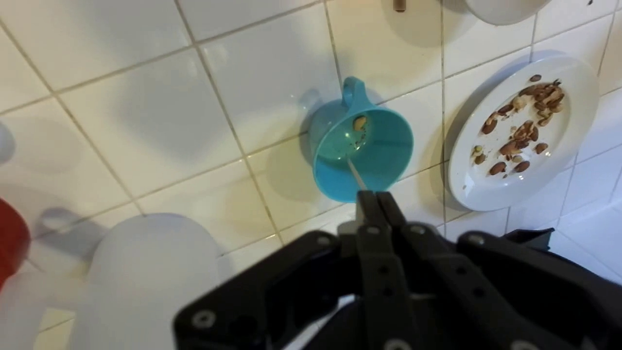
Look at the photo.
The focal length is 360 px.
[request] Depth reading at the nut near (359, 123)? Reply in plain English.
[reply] Somewhere near 14.0 inches.
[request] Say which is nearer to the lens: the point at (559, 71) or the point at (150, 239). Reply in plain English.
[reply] The point at (150, 239) sits closer.
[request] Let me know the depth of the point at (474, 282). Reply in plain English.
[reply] Roughly 3.7 inches from the viewpoint.
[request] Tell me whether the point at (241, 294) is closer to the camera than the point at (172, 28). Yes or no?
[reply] Yes
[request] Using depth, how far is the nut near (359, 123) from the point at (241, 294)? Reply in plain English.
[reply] Around 11.1 inches, point to point.
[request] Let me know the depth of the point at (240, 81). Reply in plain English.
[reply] The point at (240, 81) sits about 12.1 inches away.
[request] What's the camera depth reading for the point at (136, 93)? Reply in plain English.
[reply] Estimated at 11.3 inches.
